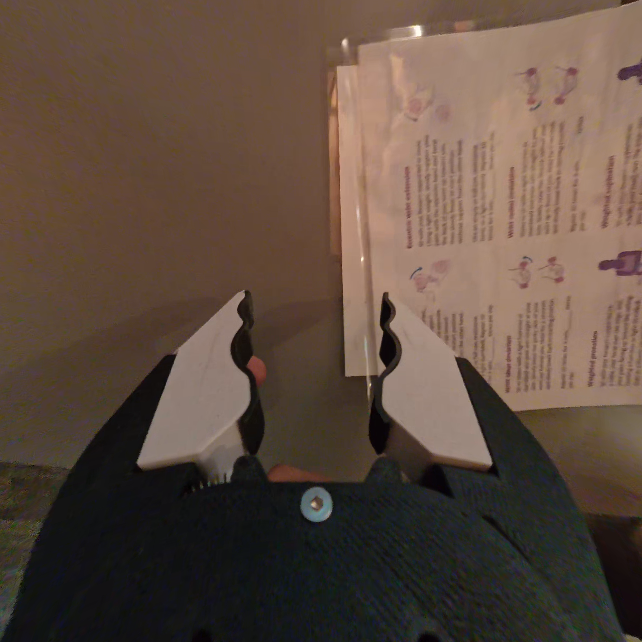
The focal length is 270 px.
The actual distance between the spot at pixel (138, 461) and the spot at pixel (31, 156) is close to 20.5 centimetres.
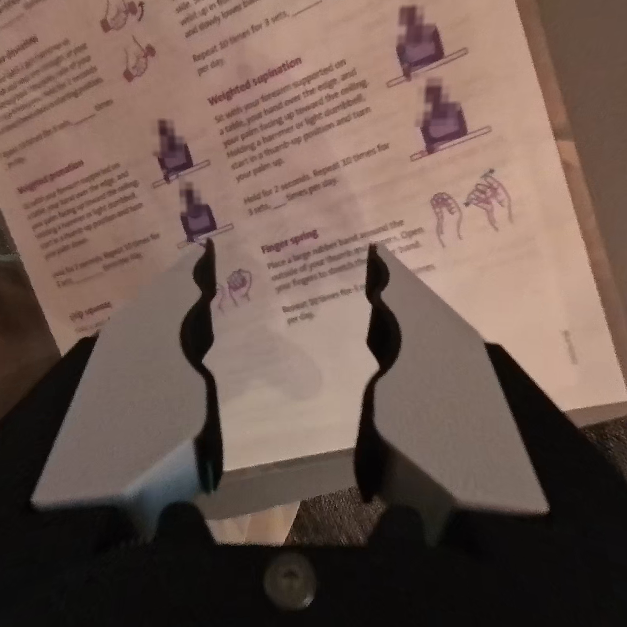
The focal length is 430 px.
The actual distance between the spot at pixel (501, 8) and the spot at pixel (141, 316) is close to 14.5 centimetres.
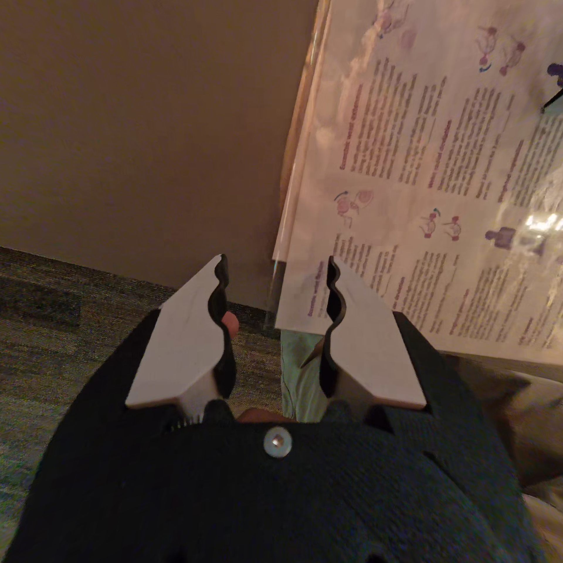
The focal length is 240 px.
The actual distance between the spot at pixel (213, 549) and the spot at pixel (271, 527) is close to 1.0 centimetres.
